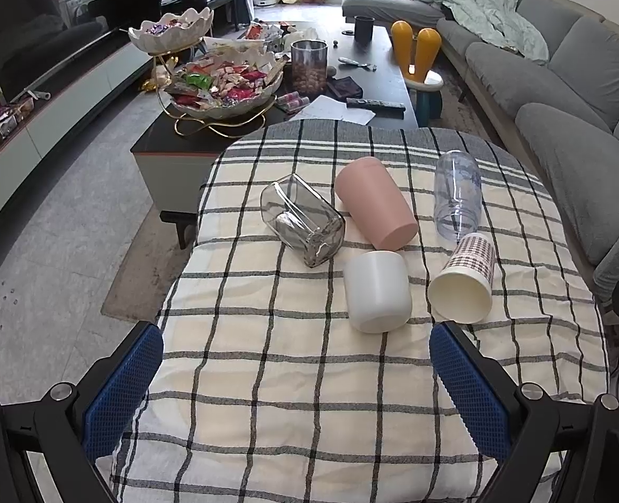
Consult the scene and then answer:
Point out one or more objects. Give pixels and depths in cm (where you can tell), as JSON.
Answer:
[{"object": "square glass cup", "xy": [304, 219]}, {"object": "clear plastic cup", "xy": [455, 194]}, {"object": "TV", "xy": [36, 16]}, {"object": "pink cup", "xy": [376, 201], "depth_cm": 36.9}, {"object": "white cup", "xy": [378, 298], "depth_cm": 30.0}, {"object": "dark coffee table", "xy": [367, 84], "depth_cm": 87.1}]

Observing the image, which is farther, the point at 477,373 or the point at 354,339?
the point at 354,339

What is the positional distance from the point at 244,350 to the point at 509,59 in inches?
67.87

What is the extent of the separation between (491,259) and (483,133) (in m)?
1.481

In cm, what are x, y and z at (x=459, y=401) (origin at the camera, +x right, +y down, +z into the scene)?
(4.7, 4.7, 8.5)

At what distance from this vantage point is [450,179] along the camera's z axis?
391 mm

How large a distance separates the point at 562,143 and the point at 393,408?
997mm

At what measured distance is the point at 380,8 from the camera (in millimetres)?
1864

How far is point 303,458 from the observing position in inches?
10.01

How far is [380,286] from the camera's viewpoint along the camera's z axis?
30.4 cm

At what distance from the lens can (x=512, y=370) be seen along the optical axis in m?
0.297

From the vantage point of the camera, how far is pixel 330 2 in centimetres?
352.2

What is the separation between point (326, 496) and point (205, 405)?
0.145m

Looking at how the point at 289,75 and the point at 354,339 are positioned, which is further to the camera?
the point at 289,75

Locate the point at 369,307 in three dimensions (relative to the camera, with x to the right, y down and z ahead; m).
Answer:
(0.057, 0.053, 0.300)

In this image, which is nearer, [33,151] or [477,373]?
[477,373]

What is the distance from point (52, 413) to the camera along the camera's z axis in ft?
0.171

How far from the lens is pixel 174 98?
635 mm
